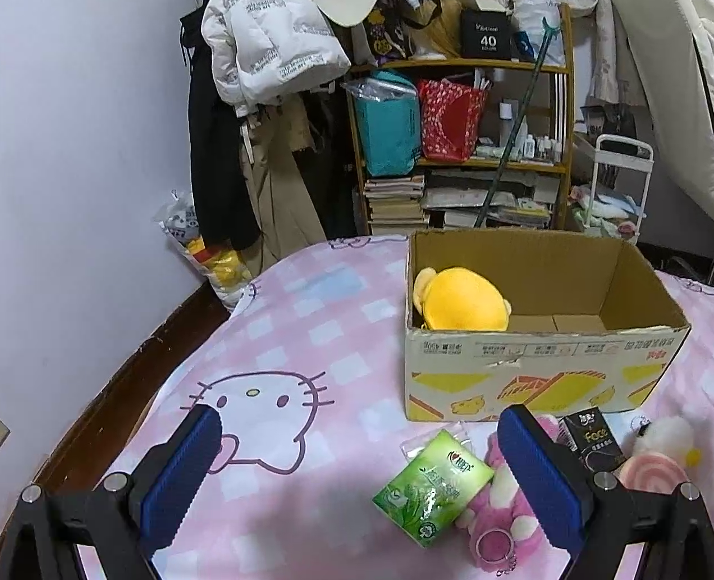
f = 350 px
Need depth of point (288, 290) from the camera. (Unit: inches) It's 19.6 in away.
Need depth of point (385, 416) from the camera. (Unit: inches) It's 11.4 in away.
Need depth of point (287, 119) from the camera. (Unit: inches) It's 38.9 in away.
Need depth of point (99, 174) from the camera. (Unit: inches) It's 30.3 in away.
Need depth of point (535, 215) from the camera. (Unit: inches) It's 40.2 in away.
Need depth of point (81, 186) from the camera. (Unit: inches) It's 28.5 in away.
